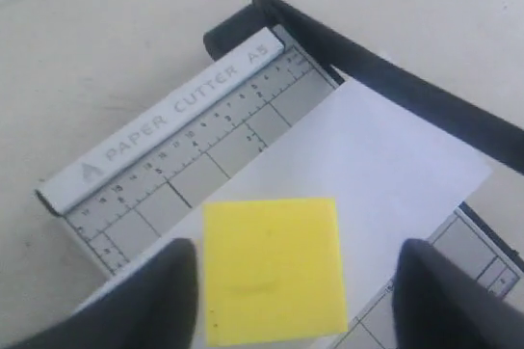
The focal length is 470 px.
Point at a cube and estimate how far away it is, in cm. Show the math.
Pixel: (275, 268)
Edges: (267, 200), (277, 341)
Apparent span = sqrt((277 - 267)**2 + (341 - 200)**2) = 141 px
Real span ~ 6.1 cm
Distance = focal length * real span / apparent span = 470 * 6.1 / 141 = 20.3 cm
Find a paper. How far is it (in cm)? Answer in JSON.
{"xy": [385, 164], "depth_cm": 28.9}
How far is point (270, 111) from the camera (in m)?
0.29
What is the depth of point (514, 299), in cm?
30.2
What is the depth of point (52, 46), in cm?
31.8
